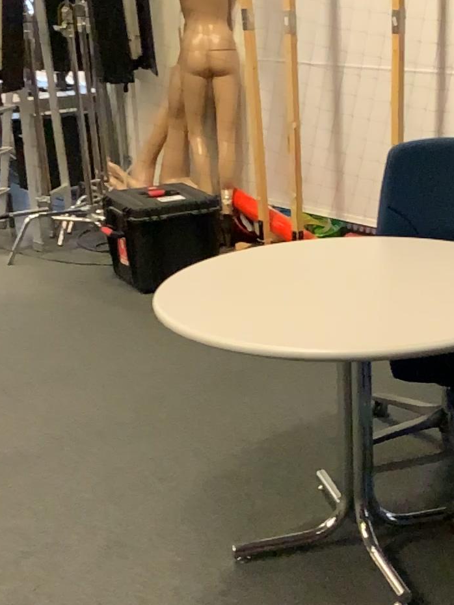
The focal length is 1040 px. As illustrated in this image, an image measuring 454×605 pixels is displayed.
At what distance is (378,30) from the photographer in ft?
15.9

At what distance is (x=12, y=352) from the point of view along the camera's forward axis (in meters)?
4.28

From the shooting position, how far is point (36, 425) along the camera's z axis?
11.8 feet

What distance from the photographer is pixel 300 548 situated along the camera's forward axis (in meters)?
2.74

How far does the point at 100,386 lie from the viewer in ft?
12.8

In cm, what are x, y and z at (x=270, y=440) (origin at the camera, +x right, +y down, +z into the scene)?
(15, 45, 340)

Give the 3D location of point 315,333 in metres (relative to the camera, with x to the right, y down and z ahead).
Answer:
(0.19, 0.07, 2.20)

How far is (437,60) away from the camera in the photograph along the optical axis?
455 centimetres

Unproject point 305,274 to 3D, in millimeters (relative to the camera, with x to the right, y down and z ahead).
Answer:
(202, -71, 2663)

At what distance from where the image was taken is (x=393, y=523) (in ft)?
9.48

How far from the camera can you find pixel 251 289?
253 centimetres

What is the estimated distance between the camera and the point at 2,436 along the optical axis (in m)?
3.53
